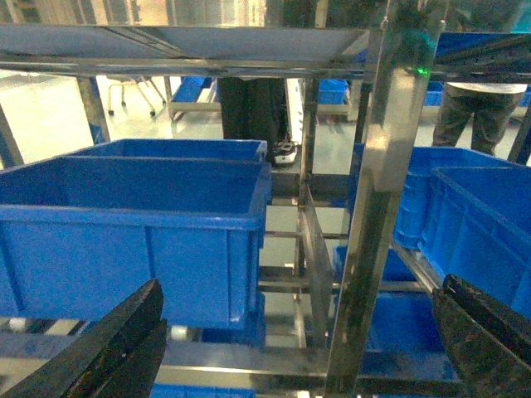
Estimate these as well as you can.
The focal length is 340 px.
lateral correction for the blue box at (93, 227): Left
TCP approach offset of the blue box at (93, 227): 26.4cm
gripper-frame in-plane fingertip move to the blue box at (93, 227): 22.6cm left, 15.9cm down
